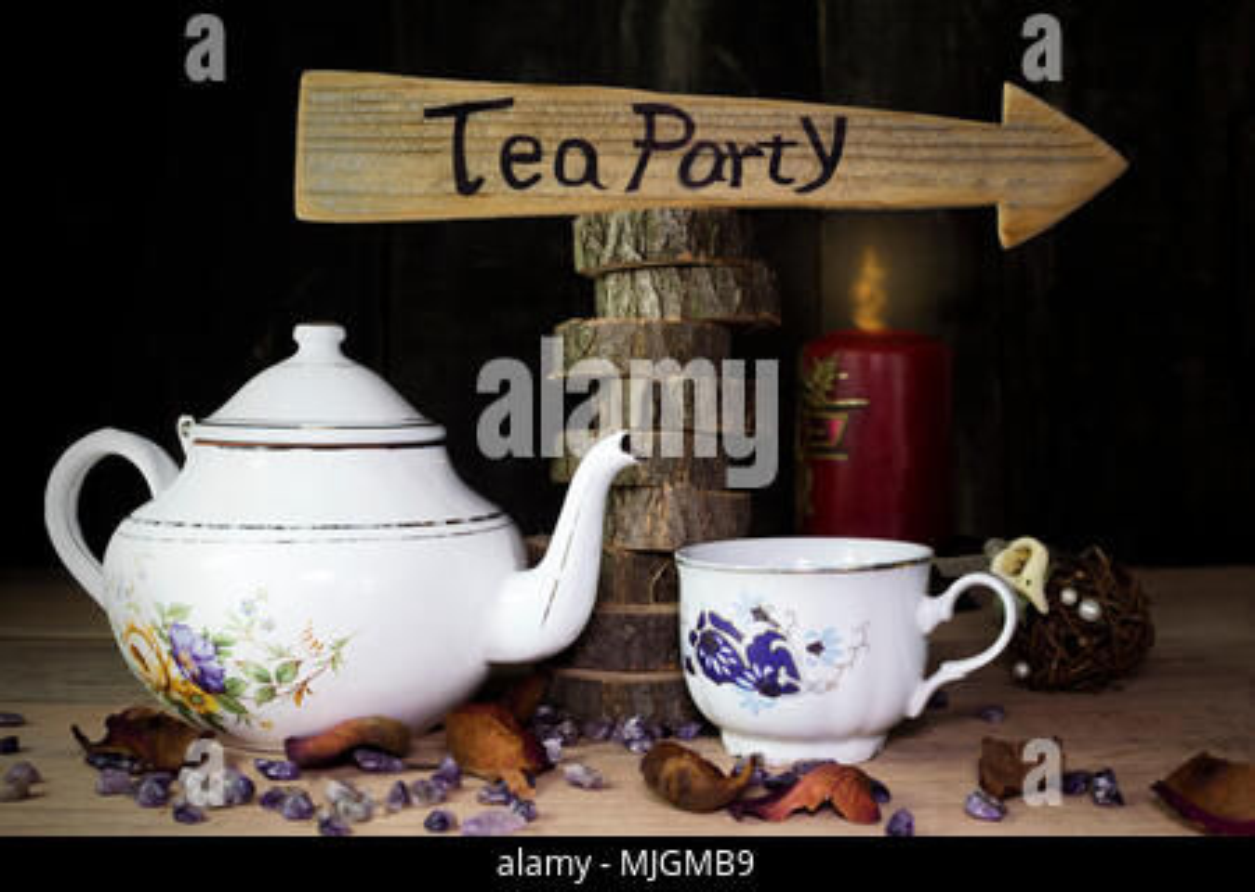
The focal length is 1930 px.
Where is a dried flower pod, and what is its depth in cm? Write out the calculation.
Position in the image: (815, 795)
Edges: (734, 804), (871, 790)
Span in pixels = sqrt((871 - 734)^2 + (804 - 790)^2) = 138 px
Actual span: about 4.7 cm
Distance from the camera = focal length * actual span / span in pixels = 1930 * 4.7 / 138 = 65.7 cm
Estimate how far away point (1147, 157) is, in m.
1.134
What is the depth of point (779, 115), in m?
0.789
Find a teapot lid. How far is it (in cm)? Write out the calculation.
Position in the image: (316, 402)
Edges: (204, 419), (442, 427)
Span in pixels = sqrt((442 - 204)^2 + (427 - 419)^2) = 238 px
Actual span: about 9.1 cm
Distance from the camera = focal length * actual span / span in pixels = 1930 * 9.1 / 238 = 73.8 cm
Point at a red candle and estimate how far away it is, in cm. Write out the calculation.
Position in the image: (877, 436)
Edges: (874, 333), (879, 536)
Span in pixels = sqrt((879 - 874)^2 + (536 - 333)^2) = 203 px
Actual span: about 9.8 cm
Distance from the camera = focal length * actual span / span in pixels = 1930 * 9.8 / 203 = 93.2 cm
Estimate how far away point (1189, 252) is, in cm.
114.1
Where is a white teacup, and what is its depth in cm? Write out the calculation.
Position in the image: (815, 642)
Edges: (681, 648), (1013, 631)
Span in pixels = sqrt((1013 - 681)^2 + (648 - 631)^2) = 332 px
Actual span: about 12.1 cm
Distance from the camera = focal length * actual span / span in pixels = 1930 * 12.1 / 332 = 70.3 cm
